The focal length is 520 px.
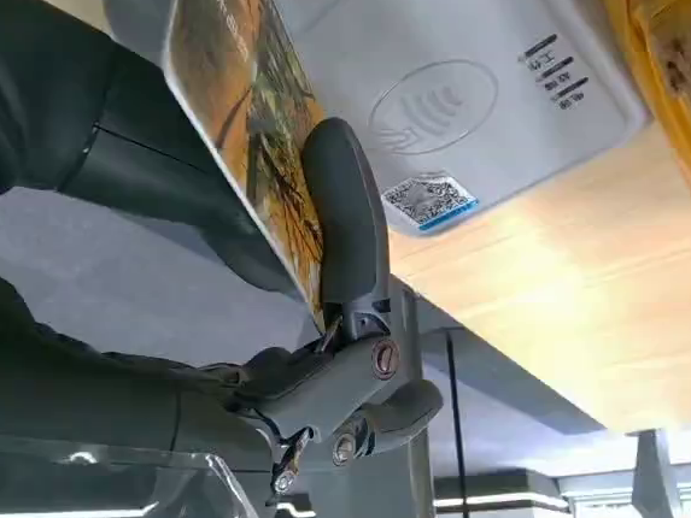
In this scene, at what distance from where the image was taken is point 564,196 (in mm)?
219

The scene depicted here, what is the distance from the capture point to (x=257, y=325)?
210.4 cm

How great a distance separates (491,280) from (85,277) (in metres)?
1.782

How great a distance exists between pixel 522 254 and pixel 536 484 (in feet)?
17.134

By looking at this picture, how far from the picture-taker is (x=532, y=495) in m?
4.620

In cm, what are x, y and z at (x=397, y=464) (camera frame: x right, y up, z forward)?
(10.6, -42.4, 106.9)

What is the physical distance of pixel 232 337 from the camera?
7.260ft

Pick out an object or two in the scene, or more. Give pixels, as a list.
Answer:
- card (245,119)
- white sensor (448,84)

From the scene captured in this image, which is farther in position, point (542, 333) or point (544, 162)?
point (542, 333)

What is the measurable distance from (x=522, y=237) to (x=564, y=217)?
0.021 meters

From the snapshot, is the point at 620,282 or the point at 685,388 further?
the point at 685,388

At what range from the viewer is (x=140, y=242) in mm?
1578

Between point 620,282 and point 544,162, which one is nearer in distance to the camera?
point 544,162

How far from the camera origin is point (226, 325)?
2.102 metres

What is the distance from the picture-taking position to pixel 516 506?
466.5 cm

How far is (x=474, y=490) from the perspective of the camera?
488.8 cm

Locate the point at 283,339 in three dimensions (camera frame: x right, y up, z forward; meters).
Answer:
(-0.263, -0.342, 2.216)

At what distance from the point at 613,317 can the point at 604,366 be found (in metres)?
0.085
